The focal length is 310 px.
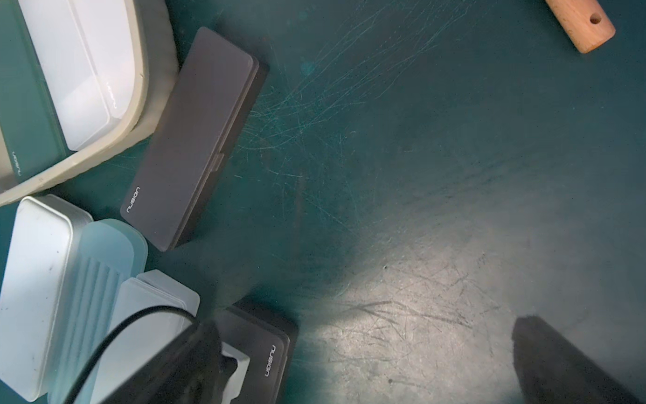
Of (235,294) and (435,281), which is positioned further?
(235,294)

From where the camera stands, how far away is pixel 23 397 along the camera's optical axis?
0.404 m

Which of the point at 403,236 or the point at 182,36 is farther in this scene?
the point at 182,36

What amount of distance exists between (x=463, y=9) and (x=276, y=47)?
0.170 metres

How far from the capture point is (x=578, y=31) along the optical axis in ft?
0.623

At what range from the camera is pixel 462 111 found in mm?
240

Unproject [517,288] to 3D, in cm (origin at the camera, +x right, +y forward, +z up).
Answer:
(15.4, 23.9, -6.4)

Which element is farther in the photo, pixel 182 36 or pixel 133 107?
pixel 182 36

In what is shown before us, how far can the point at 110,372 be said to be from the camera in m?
0.360

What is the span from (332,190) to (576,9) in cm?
22.3

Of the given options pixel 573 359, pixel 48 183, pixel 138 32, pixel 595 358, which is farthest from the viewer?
pixel 48 183

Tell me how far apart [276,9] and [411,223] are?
22.4 centimetres

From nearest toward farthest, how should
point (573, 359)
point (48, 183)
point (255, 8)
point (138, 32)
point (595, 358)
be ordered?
point (573, 359), point (595, 358), point (138, 32), point (255, 8), point (48, 183)

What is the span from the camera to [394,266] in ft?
0.894

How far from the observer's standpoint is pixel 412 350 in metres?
0.275

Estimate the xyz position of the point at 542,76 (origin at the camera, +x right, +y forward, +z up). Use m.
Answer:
(0.170, 0.216, 0.090)

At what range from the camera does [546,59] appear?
0.702 ft

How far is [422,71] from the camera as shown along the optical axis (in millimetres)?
248

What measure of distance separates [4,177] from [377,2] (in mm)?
482

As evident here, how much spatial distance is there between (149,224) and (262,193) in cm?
11.5

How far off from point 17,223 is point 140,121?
207 millimetres

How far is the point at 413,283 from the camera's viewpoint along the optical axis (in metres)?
0.268

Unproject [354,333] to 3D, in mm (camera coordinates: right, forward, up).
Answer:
(30, 292, -108)
